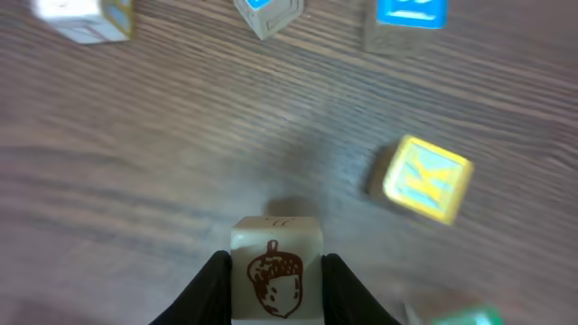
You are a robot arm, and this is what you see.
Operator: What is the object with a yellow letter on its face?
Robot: A letter cube
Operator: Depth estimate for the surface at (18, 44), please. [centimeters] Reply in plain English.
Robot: Somewhere near 17.1 cm.
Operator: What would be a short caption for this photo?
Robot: Gripper among toy cubes
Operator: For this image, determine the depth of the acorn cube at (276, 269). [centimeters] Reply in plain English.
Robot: It's roughly 9.2 cm from the lens.
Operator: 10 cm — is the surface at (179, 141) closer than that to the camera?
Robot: No
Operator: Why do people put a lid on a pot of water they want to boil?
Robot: The lid keeps heat in, so the water boils sooner.
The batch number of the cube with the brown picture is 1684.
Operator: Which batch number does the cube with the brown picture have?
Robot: Its batch number is 1684.
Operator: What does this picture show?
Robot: A black gripper is at a pale cube with a brown picture on it, with other colourful cubes scattered over a wooden surface.
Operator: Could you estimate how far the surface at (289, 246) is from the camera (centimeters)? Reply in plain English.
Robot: About 9.2 cm.
